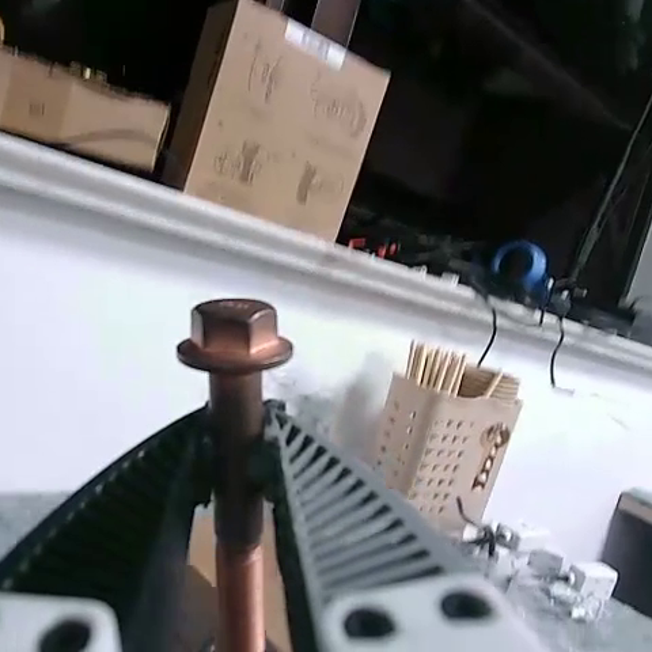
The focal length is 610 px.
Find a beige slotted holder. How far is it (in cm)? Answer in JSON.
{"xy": [438, 451], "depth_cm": 63.2}
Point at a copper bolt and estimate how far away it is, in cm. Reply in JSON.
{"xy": [235, 342], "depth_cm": 11.2}
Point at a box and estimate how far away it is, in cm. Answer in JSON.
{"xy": [280, 105], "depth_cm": 58.7}
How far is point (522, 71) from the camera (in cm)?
97.9
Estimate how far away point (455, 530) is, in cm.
67.7
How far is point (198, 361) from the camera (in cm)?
11.3
